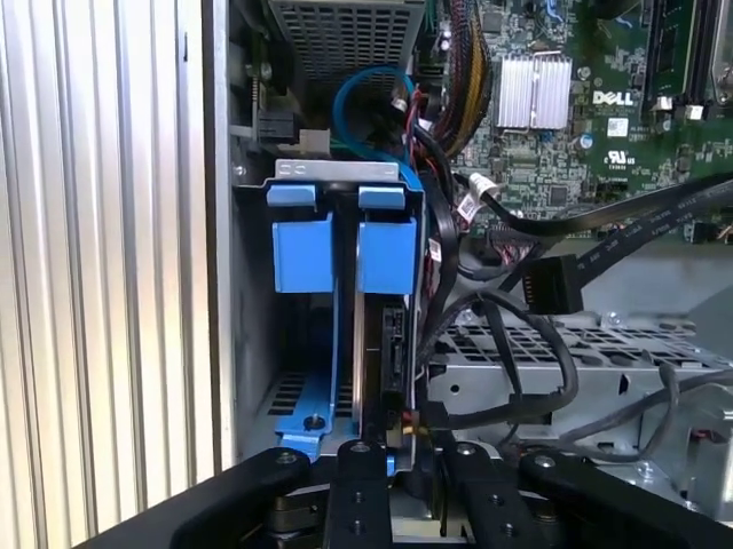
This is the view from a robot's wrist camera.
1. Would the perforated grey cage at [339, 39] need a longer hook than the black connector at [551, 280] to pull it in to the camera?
Yes
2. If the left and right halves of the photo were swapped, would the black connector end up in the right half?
No
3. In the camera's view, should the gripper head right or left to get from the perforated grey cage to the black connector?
Right
